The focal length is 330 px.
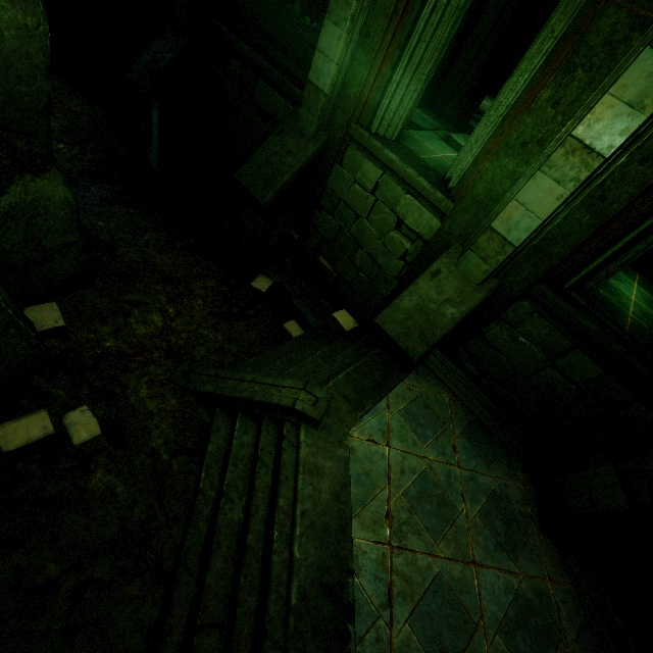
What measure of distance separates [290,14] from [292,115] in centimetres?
193

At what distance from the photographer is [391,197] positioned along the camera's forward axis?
226 inches

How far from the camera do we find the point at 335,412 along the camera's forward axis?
469cm

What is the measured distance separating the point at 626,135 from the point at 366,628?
5.72 meters

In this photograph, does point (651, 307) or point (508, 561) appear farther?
point (651, 307)

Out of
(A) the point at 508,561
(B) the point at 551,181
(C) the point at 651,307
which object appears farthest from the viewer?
(C) the point at 651,307

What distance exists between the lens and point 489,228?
14.9 feet

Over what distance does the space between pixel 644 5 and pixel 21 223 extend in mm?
6971

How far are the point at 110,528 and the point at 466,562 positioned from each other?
4.29m

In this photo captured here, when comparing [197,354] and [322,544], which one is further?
[197,354]

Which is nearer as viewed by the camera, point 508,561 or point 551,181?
point 551,181

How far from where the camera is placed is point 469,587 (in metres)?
3.94

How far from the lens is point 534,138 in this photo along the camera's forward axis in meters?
4.02

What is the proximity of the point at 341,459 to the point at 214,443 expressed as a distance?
1764 mm

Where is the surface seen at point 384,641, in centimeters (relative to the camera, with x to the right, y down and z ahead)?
(58, 319, 331)

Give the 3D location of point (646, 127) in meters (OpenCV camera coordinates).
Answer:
(3.28, -2.05, 3.35)

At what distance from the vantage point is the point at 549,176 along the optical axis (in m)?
3.91

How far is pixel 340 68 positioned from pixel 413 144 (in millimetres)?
1862

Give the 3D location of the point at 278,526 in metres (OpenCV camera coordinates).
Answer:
(-0.54, 2.21, 3.61)

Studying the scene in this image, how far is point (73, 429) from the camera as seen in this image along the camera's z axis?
13.1 ft

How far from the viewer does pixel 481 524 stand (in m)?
4.49

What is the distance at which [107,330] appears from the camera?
17.2 feet

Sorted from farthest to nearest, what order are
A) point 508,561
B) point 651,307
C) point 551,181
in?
1. point 651,307
2. point 508,561
3. point 551,181
